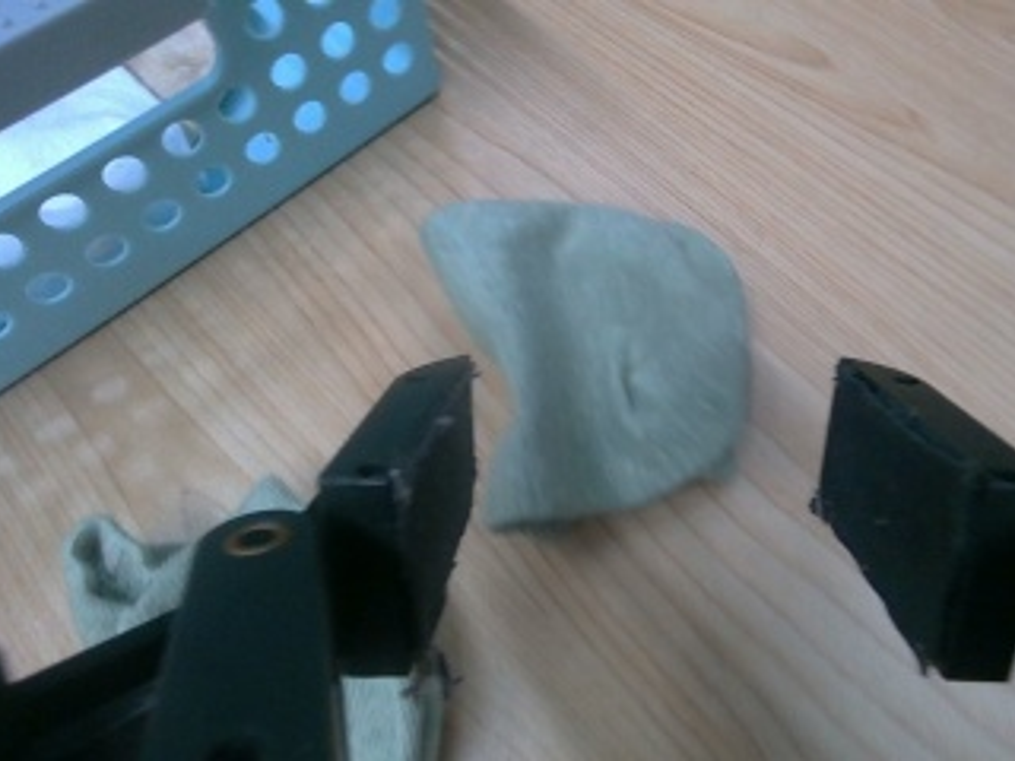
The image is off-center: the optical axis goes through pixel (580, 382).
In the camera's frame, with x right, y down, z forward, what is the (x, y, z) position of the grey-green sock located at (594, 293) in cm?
[0.3, -2.1, 16.6]

